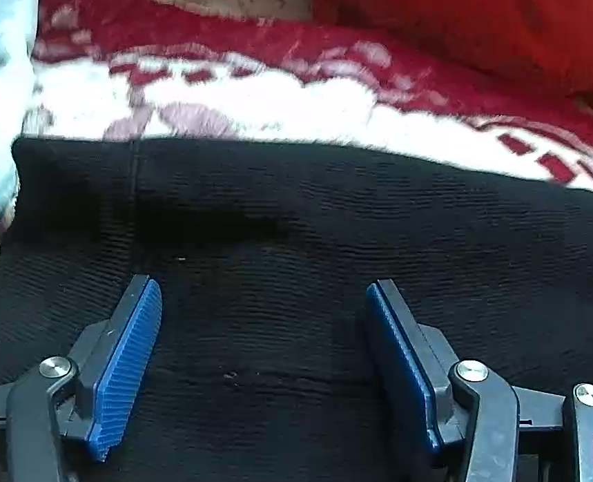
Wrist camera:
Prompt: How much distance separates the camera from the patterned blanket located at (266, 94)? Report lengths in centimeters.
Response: 22.3

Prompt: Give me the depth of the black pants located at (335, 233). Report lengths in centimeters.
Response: 13.0

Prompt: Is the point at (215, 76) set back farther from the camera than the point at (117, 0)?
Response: Nope.

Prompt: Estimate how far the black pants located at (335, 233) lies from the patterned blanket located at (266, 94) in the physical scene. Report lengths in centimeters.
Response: 12.4

